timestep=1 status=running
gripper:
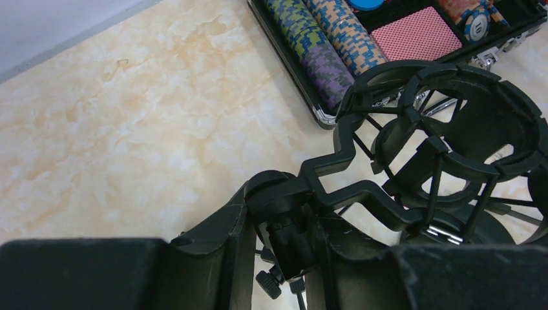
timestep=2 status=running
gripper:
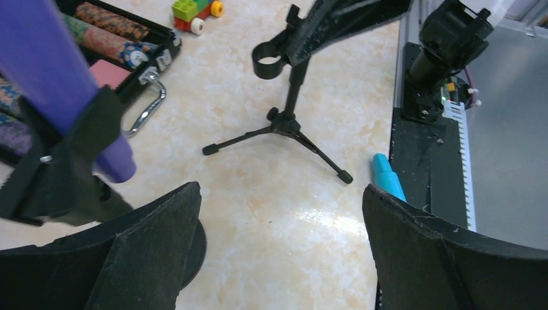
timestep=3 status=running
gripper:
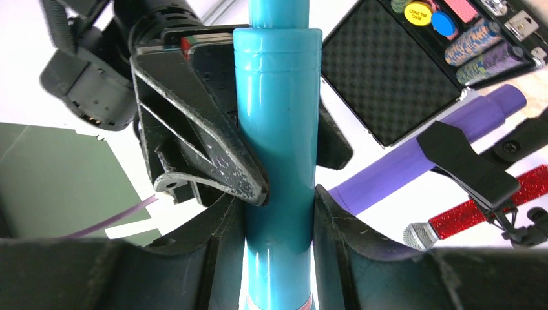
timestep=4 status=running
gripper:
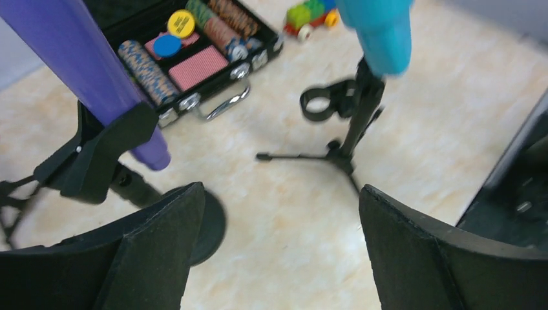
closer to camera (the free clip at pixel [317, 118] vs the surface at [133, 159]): The free clip at pixel [317, 118]
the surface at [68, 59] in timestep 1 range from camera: 35.0 centimeters
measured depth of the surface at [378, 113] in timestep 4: 45.0 centimeters
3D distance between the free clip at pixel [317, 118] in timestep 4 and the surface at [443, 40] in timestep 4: 43.2 centimeters
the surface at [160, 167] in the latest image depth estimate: 25.9 centimeters
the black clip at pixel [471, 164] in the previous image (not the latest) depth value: 22.4 centimeters
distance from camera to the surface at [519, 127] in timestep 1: 11.0 centimeters
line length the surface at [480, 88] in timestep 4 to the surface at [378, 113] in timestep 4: 19.2 centimeters
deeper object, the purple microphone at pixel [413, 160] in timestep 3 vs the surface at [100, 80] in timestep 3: The purple microphone at pixel [413, 160] in timestep 3
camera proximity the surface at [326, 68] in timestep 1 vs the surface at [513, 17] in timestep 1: The surface at [326, 68] in timestep 1
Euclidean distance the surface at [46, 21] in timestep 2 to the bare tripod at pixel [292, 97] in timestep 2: 26.0 centimeters
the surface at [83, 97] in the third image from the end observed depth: 14.7 centimeters
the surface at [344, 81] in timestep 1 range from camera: 28.1 centimeters
